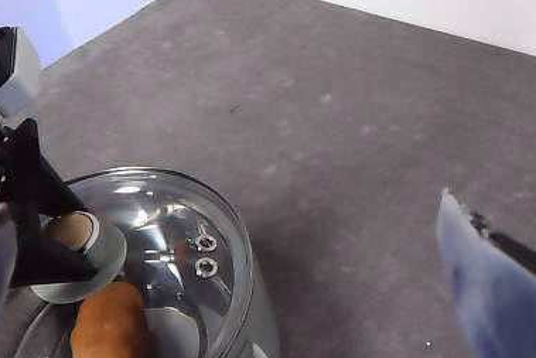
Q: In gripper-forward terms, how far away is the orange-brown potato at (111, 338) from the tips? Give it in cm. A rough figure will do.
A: Approx. 25 cm
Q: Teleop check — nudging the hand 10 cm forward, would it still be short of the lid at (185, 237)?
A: Yes
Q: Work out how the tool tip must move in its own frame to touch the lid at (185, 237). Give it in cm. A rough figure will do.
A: 4 cm left; 23 cm down; 34 cm forward
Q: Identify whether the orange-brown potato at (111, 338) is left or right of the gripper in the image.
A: Left
